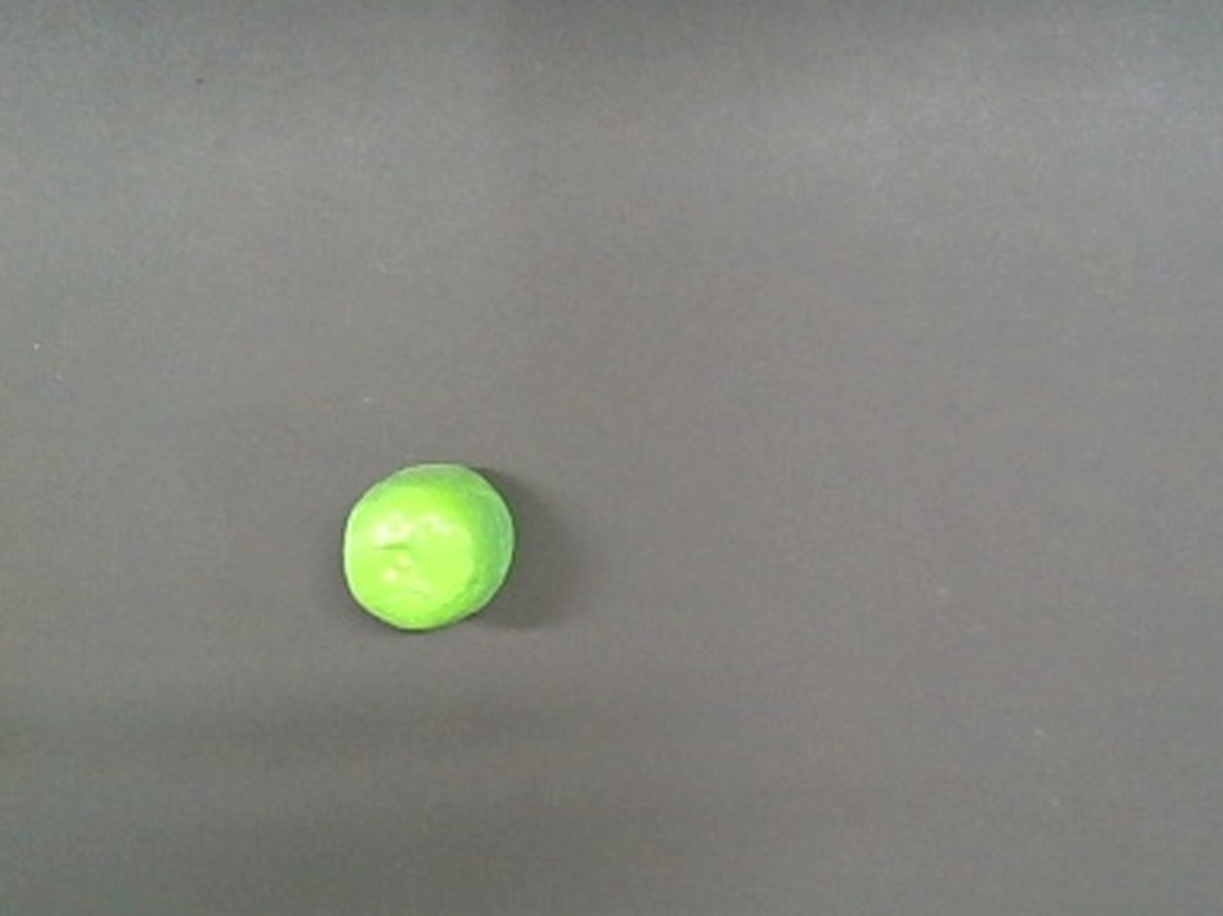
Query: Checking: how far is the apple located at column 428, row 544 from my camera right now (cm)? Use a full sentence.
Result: In this image, the depth of the apple located at column 428, row 544 is roughly 53 cm.
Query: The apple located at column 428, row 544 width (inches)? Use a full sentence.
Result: Measured across, the apple located at column 428, row 544 comes to 3 in.
